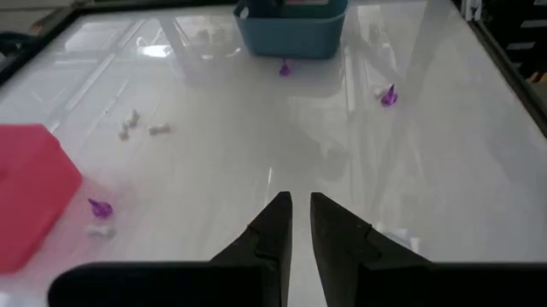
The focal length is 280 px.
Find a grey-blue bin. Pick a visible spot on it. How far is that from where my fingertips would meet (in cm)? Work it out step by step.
Where the fingertips would meet: pixel (301, 204), depth: about 11.0 cm
Grey-blue bin: pixel (299, 33), depth: about 35.7 cm
Forward = object depth - fingertip depth = 35.7 - 11.0 = 24.7 cm
Right of the fingertips: about 2.0 cm
Down from the fingertips: about -17.8 cm
Distance = sqrt(forward^2 + right^2 + down^2) = sqrt(24.7^2 + 2.0^2 + (-17.8)^2) = 30.5 cm
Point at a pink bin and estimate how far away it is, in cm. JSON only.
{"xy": [40, 176], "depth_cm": 24.6}
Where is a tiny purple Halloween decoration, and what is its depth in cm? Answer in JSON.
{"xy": [101, 208], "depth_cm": 26.4}
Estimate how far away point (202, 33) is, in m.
0.473
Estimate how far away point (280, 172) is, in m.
0.276
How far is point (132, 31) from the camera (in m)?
0.505
